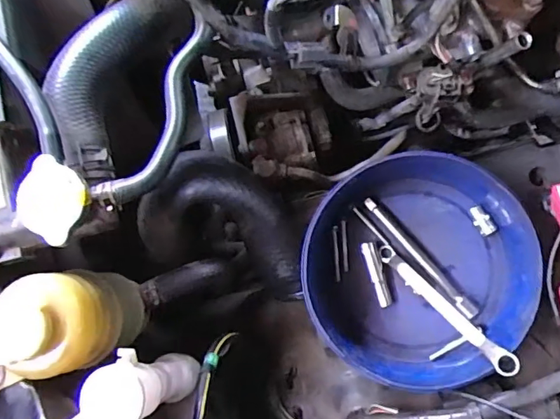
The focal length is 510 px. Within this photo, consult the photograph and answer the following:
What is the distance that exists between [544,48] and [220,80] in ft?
1.200

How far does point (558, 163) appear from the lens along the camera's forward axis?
49.9cm

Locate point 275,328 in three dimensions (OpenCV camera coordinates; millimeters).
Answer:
(-4, 126, 538)

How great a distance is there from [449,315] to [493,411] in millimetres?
82

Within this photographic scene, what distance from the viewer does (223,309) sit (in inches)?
22.00

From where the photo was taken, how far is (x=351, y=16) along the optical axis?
0.418 meters

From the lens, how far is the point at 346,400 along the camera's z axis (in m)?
0.498

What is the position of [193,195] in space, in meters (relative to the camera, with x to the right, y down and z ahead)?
(-0.075, -0.012, 0.441)

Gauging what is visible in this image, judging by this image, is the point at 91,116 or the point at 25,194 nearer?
the point at 25,194

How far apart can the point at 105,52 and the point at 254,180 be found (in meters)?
0.175

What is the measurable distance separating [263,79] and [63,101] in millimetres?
301

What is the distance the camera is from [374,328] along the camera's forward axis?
49.0 cm

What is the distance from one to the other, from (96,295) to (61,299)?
26 millimetres

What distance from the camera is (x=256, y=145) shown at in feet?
1.834

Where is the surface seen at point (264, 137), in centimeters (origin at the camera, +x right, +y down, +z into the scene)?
(-1.7, -8.0, 56.1)

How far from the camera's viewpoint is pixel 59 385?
0.359m

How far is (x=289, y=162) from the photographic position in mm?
556

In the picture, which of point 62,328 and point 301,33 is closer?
point 62,328

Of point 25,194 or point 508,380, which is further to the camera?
point 508,380

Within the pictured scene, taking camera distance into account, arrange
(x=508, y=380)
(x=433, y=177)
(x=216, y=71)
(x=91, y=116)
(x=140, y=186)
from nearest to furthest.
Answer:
(x=140, y=186) < (x=91, y=116) < (x=508, y=380) < (x=433, y=177) < (x=216, y=71)

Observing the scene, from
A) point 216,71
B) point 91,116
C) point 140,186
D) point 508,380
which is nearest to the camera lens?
point 140,186

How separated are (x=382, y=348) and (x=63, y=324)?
286 mm

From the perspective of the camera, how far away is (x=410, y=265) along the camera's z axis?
0.495 metres
